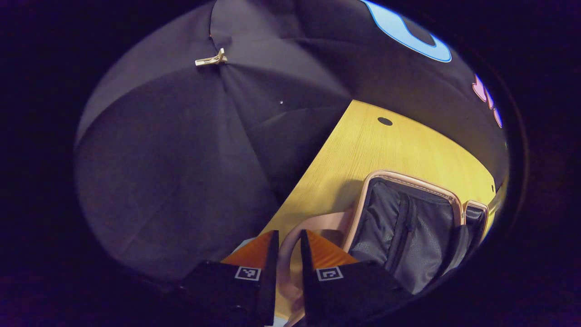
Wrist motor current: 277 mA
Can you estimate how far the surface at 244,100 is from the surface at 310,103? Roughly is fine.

I get 25 cm.

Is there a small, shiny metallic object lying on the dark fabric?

Yes, there is.

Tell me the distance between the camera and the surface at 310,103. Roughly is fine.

49 cm, roughly.

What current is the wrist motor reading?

The wrist motor current reads 277 mA.

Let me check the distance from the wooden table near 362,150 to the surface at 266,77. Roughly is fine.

roughly 36 cm

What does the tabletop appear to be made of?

The tabletop appears to be made of light-coloured wood.

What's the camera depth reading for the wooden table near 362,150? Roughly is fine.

Approximately 30 cm.

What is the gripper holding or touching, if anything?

A pinkish strap seems to be between its fingers.

